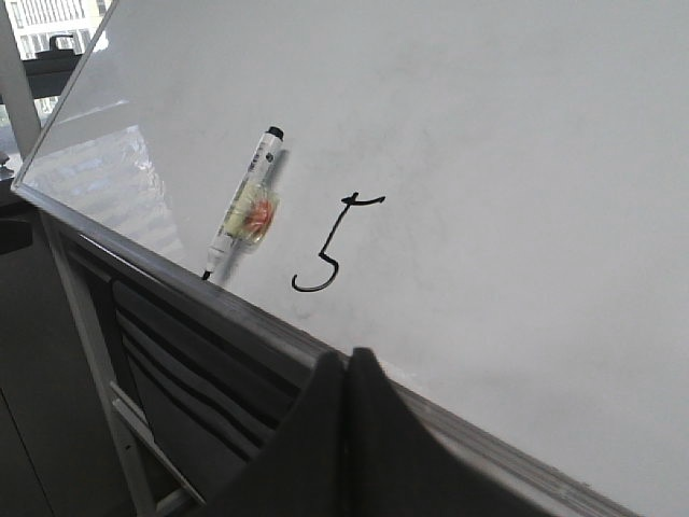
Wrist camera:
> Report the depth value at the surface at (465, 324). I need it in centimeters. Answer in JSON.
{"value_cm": 28.8}
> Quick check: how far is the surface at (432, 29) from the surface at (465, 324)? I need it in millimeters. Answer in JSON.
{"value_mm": 221}
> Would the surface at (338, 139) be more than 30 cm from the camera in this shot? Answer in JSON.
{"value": true}
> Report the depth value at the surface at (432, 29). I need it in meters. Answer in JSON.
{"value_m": 0.383}
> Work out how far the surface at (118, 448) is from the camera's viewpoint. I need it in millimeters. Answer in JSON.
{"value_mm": 1093}
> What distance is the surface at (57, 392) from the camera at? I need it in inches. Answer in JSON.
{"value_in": 39.9}
